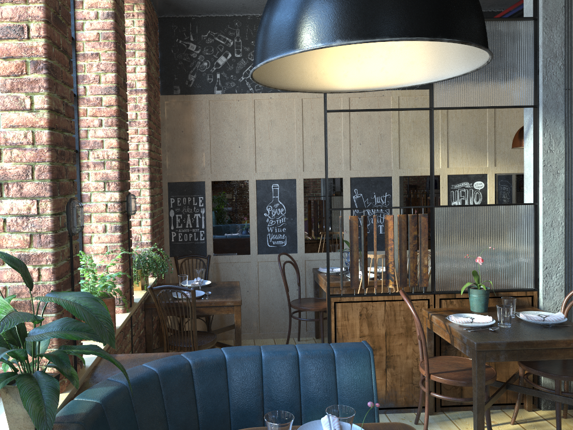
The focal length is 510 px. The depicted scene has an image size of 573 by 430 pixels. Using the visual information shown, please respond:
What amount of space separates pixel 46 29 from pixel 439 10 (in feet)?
4.92

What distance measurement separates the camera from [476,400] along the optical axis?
9.44 ft

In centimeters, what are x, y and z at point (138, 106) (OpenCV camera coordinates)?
(-126, -93, 421)

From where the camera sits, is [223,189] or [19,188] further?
[223,189]

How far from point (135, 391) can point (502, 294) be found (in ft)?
8.67

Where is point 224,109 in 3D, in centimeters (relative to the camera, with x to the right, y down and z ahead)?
(-63, -107, 508)

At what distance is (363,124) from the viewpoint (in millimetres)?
5250

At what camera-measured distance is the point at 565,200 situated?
3.60 metres

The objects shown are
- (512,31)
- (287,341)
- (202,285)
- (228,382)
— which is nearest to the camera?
(228,382)

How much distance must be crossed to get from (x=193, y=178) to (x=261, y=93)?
1.11m

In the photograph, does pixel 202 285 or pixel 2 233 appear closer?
pixel 2 233

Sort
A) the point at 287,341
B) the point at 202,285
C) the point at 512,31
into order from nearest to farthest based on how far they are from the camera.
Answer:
the point at 512,31, the point at 202,285, the point at 287,341

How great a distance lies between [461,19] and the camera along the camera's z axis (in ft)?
3.17

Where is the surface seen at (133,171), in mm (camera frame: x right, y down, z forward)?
(-1312, -369, 4235)

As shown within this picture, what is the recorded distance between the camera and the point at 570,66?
355 centimetres

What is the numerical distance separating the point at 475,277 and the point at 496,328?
0.47 meters

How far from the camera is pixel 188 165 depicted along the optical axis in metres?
5.07

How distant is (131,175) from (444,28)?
366 centimetres

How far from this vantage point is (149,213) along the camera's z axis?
14.0 ft

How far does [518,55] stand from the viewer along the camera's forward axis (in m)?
3.58

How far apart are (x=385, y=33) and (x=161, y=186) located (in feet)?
13.9

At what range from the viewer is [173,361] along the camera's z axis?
2.26m

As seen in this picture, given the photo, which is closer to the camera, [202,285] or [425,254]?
[425,254]
